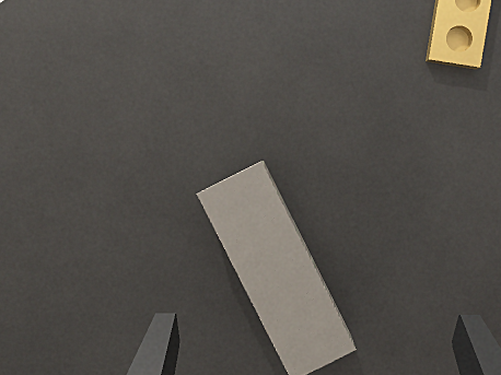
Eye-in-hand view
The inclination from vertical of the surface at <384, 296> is 90 degrees.
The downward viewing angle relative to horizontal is 85 degrees.
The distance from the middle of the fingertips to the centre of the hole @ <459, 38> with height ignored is 166 mm.
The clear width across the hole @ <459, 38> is 18 mm.
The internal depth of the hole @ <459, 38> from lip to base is 8 mm.
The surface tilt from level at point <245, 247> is 0 degrees.
